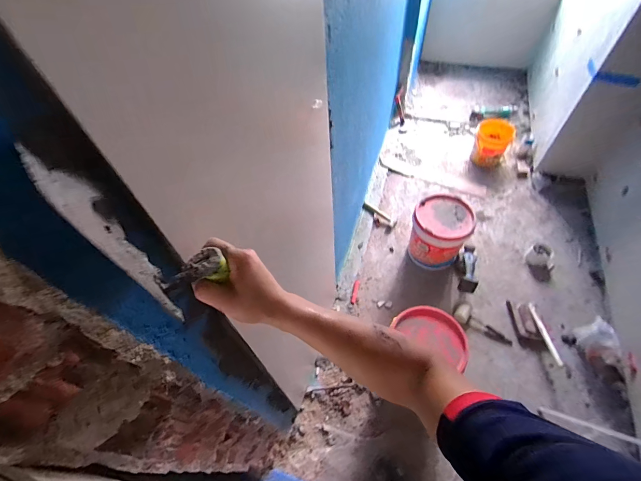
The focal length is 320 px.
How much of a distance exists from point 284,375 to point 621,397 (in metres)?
1.491

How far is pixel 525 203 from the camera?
2055 millimetres

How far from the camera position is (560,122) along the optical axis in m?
1.833

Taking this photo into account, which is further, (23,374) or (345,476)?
(345,476)

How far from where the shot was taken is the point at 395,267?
179.5 centimetres

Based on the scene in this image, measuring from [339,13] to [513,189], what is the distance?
70.78 inches

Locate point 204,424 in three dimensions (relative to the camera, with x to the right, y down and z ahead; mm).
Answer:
(-228, 363, 631)

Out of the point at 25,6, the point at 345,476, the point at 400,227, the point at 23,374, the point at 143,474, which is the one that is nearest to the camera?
the point at 23,374

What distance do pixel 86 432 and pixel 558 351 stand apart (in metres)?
1.841

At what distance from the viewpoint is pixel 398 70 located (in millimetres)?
2181

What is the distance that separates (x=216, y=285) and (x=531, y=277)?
76.54 inches

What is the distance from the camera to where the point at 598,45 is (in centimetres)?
153.1

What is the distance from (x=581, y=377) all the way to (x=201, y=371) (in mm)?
1759

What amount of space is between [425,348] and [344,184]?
2.543ft

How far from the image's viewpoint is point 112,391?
0.409 m

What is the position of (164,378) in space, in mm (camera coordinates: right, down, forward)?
(-224, 198, 458)

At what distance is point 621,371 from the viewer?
4.916 feet

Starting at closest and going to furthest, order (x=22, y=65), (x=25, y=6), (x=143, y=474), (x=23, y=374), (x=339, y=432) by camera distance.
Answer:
(x=22, y=65) < (x=23, y=374) < (x=143, y=474) < (x=25, y=6) < (x=339, y=432)

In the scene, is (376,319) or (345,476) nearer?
(345,476)

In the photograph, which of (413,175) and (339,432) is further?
(413,175)

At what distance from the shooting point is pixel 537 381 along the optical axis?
1.446 m

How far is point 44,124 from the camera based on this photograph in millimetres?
230

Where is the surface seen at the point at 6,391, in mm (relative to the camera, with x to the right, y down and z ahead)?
(-264, 126, 268)
